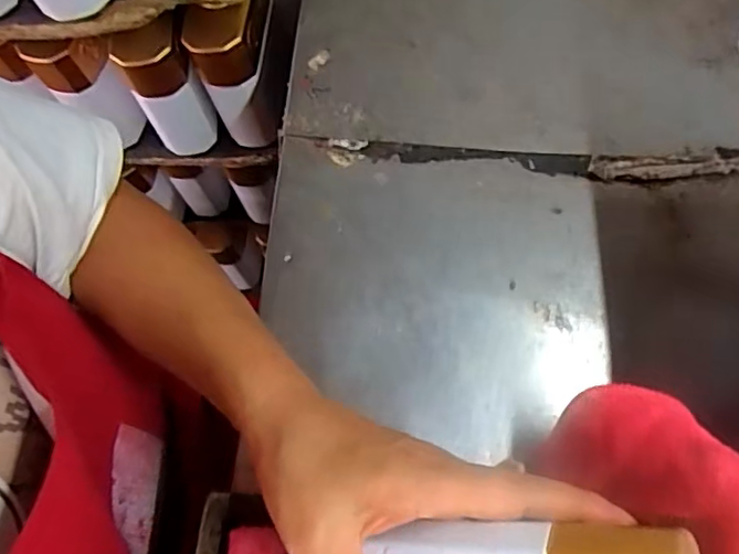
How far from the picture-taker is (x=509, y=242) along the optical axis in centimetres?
41.6

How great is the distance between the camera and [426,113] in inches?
18.05

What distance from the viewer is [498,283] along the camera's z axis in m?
0.403

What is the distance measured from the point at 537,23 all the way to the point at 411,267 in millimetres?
229

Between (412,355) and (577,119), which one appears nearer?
(412,355)

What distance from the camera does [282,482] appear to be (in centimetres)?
25.5

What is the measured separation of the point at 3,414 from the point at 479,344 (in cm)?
25.2

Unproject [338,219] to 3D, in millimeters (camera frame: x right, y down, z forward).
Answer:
(-20, -38, 424)

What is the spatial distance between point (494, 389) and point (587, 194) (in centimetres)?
15.1

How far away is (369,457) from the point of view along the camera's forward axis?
0.255 m

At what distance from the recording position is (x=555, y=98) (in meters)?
0.459

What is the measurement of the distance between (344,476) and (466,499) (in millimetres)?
47

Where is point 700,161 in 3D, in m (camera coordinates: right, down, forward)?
(0.223, -0.078, 0.432)

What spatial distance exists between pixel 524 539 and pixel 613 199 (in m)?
0.270

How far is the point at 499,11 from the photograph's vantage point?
498mm

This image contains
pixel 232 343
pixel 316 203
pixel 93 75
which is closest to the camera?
pixel 232 343

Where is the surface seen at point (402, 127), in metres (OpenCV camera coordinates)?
(0.023, -0.105, 0.454)

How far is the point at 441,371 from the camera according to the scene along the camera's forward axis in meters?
0.383

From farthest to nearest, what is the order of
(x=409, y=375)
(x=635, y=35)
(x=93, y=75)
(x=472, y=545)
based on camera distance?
1. (x=93, y=75)
2. (x=635, y=35)
3. (x=409, y=375)
4. (x=472, y=545)

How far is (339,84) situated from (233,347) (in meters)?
0.247

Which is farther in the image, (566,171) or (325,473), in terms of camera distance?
(566,171)

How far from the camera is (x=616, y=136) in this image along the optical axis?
1.466 feet

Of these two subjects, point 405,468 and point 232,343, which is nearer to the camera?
point 405,468
